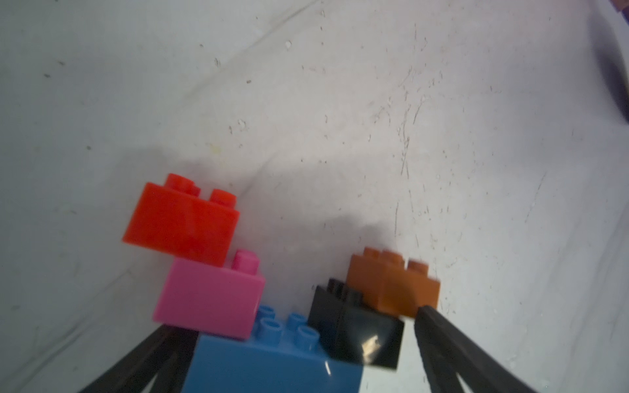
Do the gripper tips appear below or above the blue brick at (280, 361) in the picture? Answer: above
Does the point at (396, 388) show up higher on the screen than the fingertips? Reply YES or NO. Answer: NO
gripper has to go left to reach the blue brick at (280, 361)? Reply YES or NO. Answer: YES
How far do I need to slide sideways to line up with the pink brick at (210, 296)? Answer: 0.036 meters to the left
